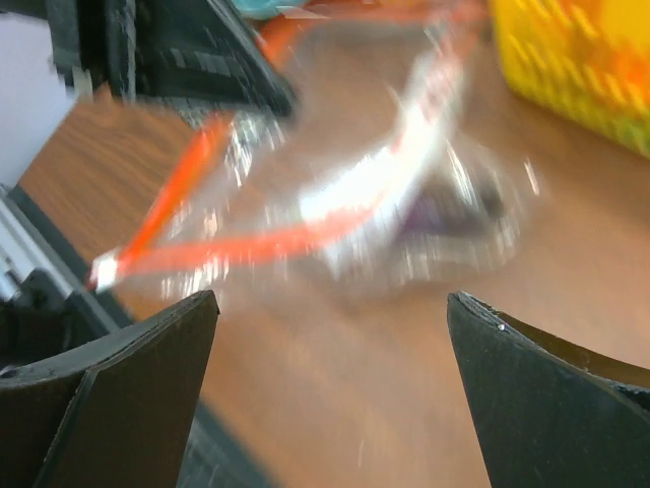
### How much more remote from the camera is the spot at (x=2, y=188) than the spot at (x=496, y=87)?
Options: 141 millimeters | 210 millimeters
210 millimeters

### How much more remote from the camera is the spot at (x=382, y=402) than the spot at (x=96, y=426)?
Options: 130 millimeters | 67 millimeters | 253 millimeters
253 millimeters

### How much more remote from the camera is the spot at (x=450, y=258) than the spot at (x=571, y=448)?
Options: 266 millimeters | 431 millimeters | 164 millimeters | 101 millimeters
266 millimeters

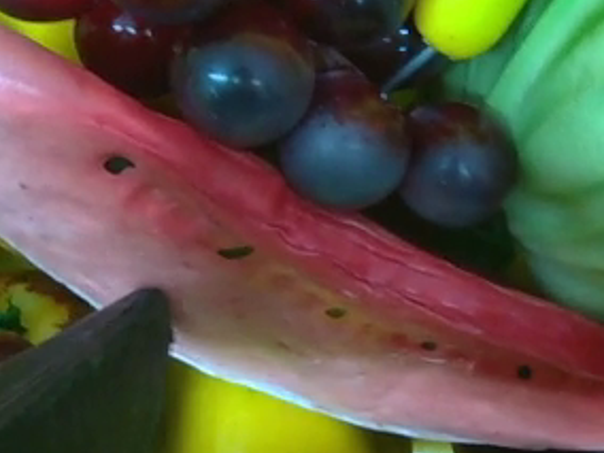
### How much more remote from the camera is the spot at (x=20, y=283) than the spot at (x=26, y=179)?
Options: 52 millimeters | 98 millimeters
52 millimeters

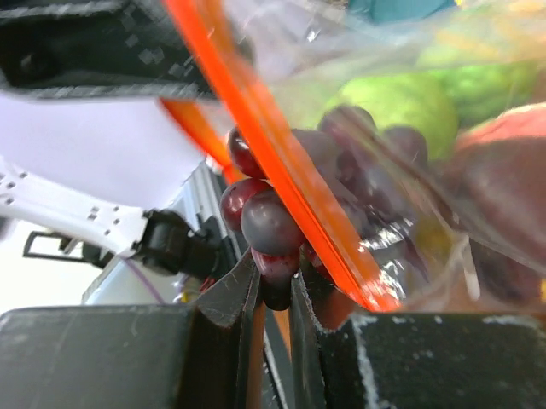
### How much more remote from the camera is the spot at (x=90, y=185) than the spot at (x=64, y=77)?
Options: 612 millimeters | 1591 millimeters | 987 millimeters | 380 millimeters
612 millimeters

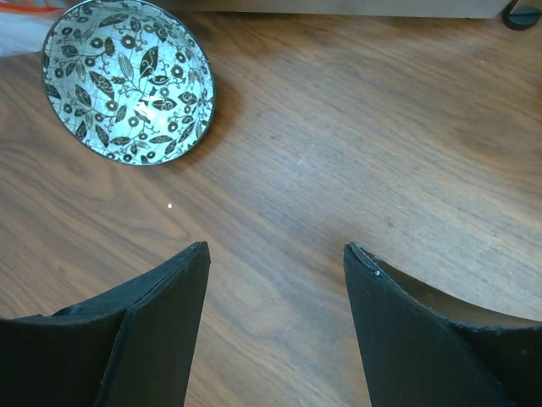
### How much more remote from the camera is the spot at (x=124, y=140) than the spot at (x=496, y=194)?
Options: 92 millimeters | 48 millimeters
48 millimeters

